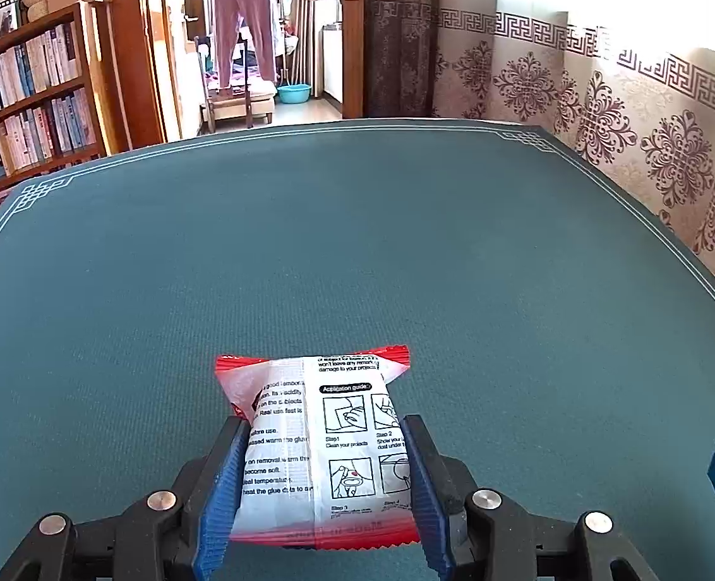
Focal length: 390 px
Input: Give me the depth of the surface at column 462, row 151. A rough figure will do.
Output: Roughly 414 millimeters from the viewpoint.
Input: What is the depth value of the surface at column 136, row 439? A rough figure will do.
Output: I'd say 147 millimeters.
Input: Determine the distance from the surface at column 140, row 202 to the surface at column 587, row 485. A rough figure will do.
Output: ~384 millimeters
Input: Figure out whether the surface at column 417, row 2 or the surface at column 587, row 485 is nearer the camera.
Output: The surface at column 587, row 485 is the nearer one.
